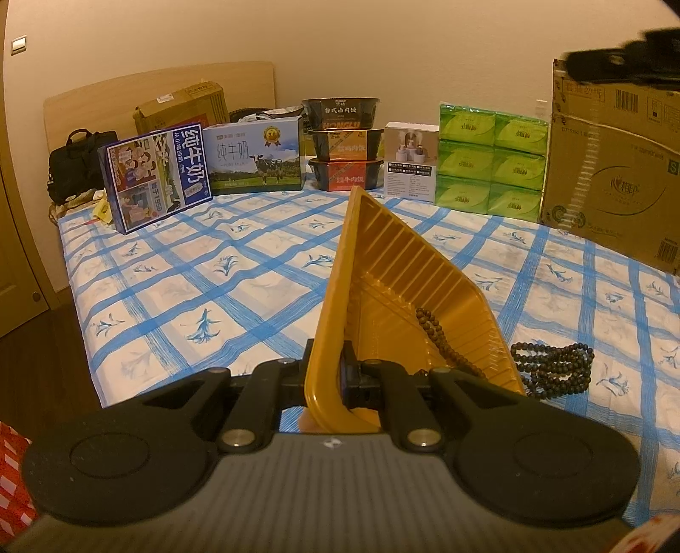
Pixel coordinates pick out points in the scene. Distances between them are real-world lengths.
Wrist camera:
The estimated distance from the spot at column 186, row 28 to the spot at column 589, row 289 is one hundred ninety-seven centimetres.
From the lens, the spot at column 449, row 80 is about one hundred fourteen centimetres away.
Comparing the spot at column 465, row 232 with the spot at column 589, row 289, the nearer to the camera is the spot at column 589, row 289.
From the camera's viewpoint, the closer of the spot at column 522, row 69 and the spot at column 186, row 28 is the spot at column 522, row 69.
From the look of it, the spot at column 143, row 280 is forty-seven centimetres from the camera.
From the spot at column 522, row 69 to the spot at column 189, row 34 it is one hundred sixty-four centimetres.
